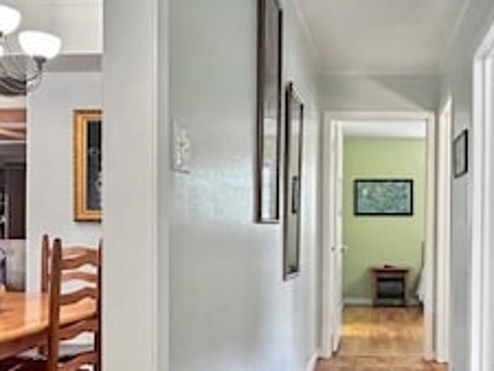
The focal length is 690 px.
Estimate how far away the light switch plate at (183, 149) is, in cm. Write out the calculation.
Edges: (181, 123), (181, 174)
Actual size ≈ 12.3 cm
Size in pixels = 174 − 123 = 51 px
Depth = focal length × actual size / size in pixels = 690 × 12.3 / 51 = 166.4 cm
